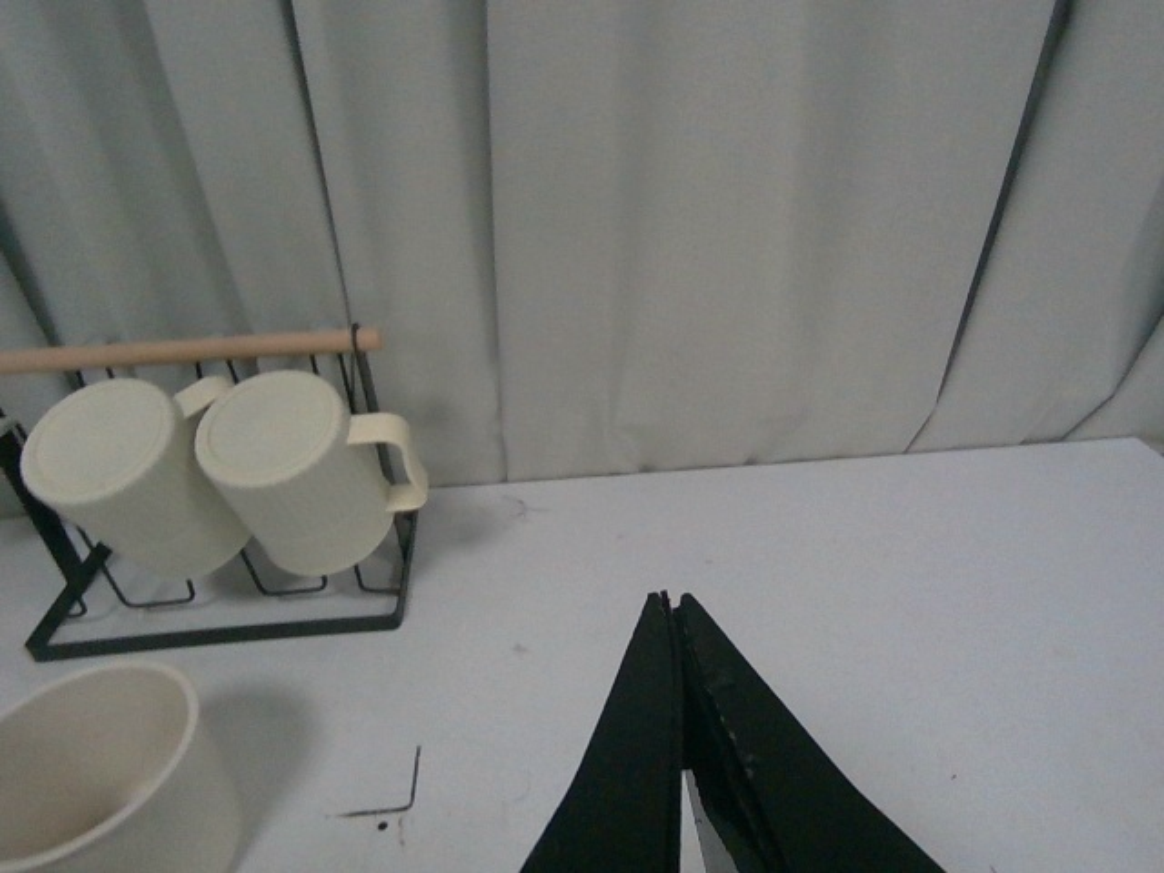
Set the gripper width for the cup near (280, 446): how wide is it? In cm, please. Format: JSON -> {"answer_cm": 8.8}
How far back from the lens is the cup near (280, 446)? In cm, please. Format: JSON -> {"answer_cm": 36.0}
